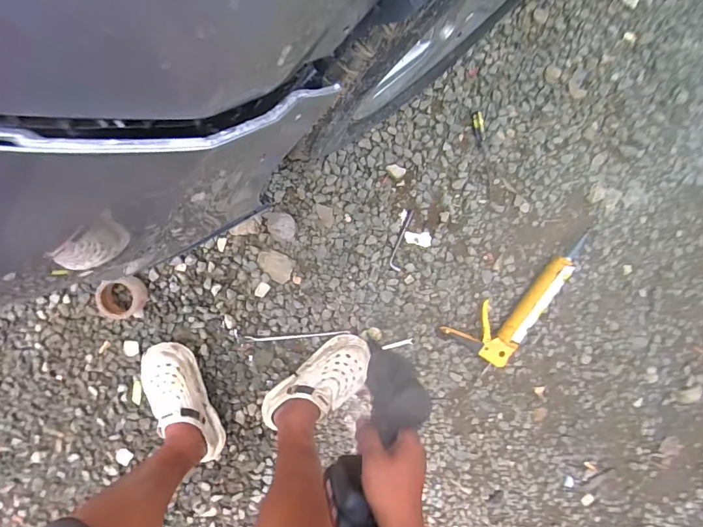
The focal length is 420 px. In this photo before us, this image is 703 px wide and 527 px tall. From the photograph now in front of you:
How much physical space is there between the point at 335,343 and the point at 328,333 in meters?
0.04

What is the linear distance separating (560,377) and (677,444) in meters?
0.38

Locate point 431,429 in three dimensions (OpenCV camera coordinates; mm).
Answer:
(200, 414, 1062)

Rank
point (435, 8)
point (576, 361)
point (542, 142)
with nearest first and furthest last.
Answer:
point (435, 8) < point (542, 142) < point (576, 361)

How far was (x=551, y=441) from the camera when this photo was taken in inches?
42.49

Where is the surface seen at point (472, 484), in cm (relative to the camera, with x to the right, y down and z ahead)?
(30.8, 56.6, 109.2)

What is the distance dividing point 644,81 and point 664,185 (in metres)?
0.23

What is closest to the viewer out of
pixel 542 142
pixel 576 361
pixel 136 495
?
pixel 136 495

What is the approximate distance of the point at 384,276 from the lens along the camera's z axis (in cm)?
99.3

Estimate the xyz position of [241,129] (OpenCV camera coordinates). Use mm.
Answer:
(-67, -82, 257)

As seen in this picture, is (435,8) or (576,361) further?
(576,361)

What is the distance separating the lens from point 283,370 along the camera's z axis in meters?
1.02

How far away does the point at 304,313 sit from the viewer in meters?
1.00

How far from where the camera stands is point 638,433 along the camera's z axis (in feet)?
3.54

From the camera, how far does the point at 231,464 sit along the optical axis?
1060 millimetres

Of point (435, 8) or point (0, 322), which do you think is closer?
point (435, 8)

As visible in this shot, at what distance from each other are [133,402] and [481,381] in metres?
0.84

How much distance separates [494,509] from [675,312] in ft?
2.17

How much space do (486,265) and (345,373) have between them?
0.41 meters

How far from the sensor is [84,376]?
3.305ft

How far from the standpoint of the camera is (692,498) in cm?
114.5

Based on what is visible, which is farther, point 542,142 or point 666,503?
point 666,503

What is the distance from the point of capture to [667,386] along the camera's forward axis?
41.30 inches
